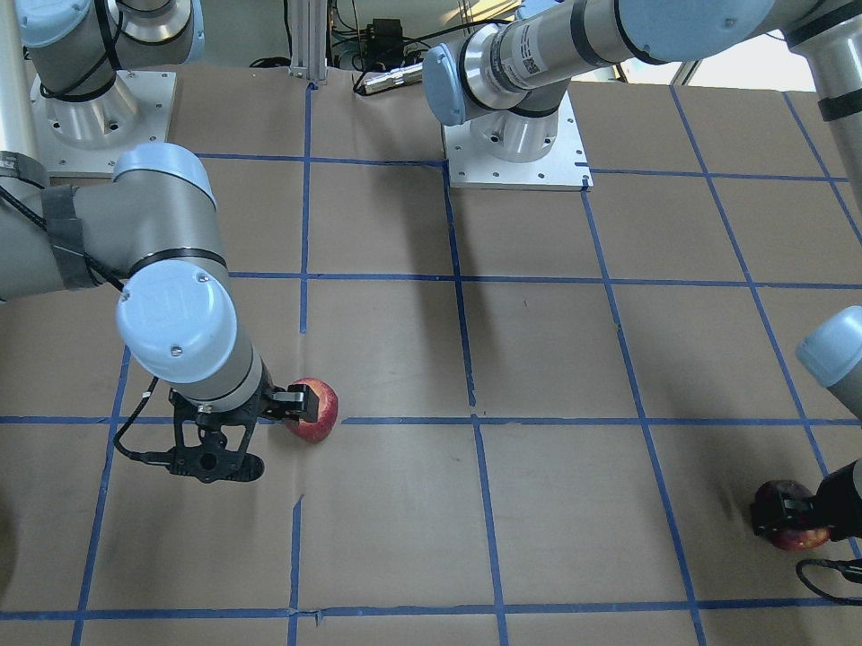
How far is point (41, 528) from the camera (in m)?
0.768
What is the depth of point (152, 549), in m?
0.764
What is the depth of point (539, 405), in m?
0.879
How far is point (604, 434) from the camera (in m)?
0.861
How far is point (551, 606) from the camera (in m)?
0.750
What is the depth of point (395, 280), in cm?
97.9
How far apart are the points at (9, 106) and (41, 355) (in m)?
0.484
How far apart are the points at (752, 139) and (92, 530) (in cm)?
128.6
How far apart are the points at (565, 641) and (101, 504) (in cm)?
58.5
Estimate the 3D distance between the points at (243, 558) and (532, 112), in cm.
80.6
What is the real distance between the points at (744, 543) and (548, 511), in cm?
25.3
